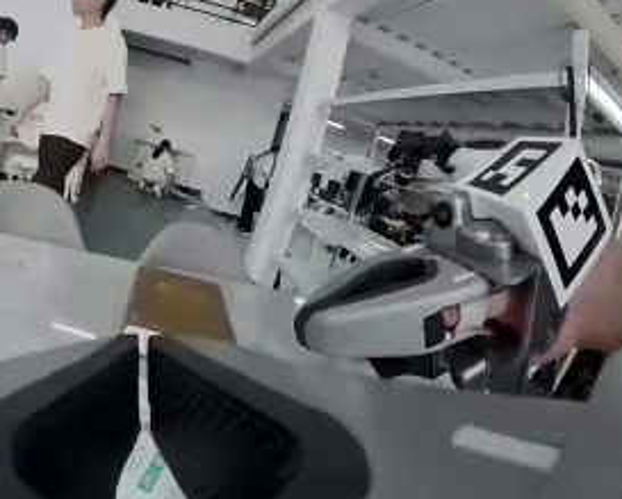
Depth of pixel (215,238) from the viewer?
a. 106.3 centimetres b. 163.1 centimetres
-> a
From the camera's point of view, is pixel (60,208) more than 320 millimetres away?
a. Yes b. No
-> a
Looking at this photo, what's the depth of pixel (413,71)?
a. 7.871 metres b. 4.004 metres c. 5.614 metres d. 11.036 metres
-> b
